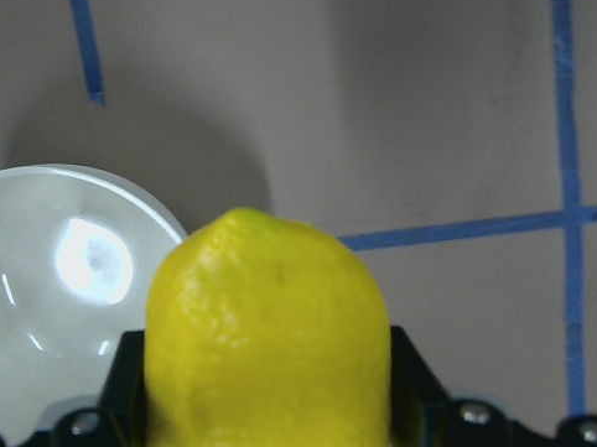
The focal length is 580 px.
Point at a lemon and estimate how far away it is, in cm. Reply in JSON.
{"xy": [269, 351], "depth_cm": 12.0}
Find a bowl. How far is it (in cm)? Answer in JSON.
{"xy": [26, 270], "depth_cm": 30.9}
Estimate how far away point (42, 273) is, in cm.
31.5
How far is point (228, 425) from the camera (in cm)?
11.8
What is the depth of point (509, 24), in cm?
28.1
